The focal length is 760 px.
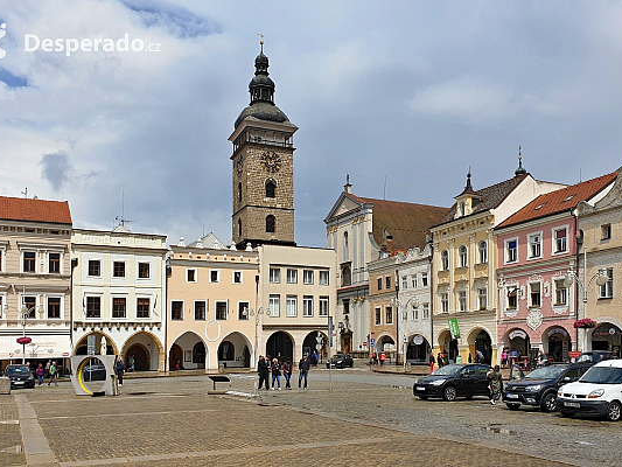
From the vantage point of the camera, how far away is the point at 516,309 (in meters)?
52.7

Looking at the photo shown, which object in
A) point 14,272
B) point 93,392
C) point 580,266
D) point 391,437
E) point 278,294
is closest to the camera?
point 391,437

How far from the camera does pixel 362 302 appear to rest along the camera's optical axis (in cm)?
7535

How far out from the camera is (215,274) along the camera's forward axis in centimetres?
6530

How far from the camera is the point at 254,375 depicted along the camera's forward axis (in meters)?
51.9

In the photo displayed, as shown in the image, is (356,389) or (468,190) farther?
(468,190)

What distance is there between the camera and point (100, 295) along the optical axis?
5896 cm

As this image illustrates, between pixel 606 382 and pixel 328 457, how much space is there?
11116 mm

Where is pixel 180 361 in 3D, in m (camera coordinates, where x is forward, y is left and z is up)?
(64.31, 11.11, -10.86)

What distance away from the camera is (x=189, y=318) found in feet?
207

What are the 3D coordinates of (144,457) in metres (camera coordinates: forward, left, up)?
(13.92, 3.07, -4.11)

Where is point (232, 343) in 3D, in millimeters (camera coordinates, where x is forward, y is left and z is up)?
(67914, 7018, -9903)

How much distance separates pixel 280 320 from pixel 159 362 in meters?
12.0

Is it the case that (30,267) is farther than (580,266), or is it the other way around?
(30,267)

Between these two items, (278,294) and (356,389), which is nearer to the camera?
(356,389)

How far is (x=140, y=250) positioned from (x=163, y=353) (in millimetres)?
8530

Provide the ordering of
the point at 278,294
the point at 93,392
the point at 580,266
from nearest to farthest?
the point at 93,392
the point at 580,266
the point at 278,294

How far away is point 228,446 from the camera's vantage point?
49.7 ft

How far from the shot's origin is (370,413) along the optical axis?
2255cm

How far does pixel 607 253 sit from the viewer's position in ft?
146

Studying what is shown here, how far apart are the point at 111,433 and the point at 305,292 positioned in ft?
173

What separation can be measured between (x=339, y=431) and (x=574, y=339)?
33.4m

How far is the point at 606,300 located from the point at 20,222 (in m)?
40.5
